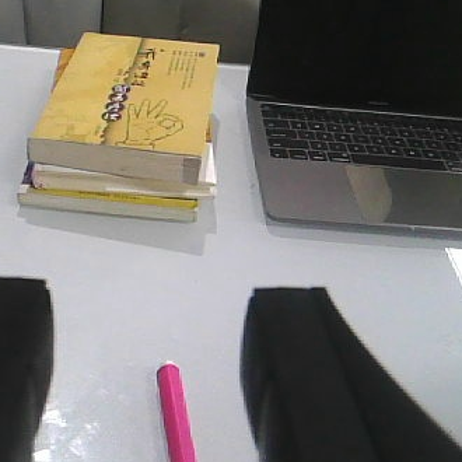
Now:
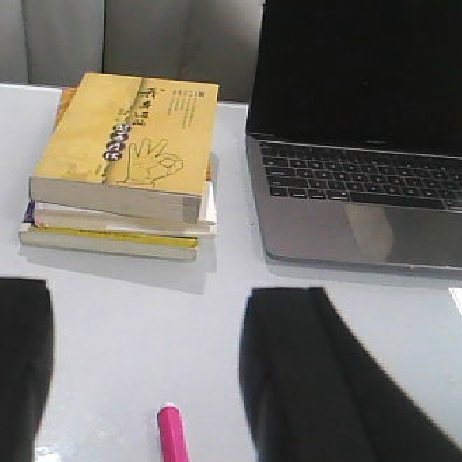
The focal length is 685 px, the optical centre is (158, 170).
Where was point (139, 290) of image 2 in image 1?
[138, 251]
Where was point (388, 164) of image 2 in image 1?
[390, 125]
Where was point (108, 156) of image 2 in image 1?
[107, 116]
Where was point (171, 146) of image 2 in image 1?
[171, 107]
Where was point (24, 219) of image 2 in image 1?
[23, 180]
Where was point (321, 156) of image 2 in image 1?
[322, 117]
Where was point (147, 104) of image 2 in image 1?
[147, 64]
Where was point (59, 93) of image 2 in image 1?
[57, 53]
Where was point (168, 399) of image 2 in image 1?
[168, 357]
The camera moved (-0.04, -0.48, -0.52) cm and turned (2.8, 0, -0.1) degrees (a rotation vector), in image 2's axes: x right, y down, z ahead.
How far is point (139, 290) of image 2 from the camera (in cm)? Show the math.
In image 1: (138, 251)
Lens distortion: small
With the camera's turn undone = (138, 251) rotated by (-2.8, 0, 0.1) degrees = (138, 285)
Parallax in y = 285 - 290 = -5 px, too small to triangulate
Depth ~ 55.7 cm
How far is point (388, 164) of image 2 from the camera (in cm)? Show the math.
In image 1: (390, 125)
Lens distortion: small
With the camera's turn undone = (390, 125) rotated by (-2.8, 0, 0.1) degrees = (390, 159)
Parallax in y = 159 - 164 = -5 px, too small to triangulate
Depth ~ 74.0 cm
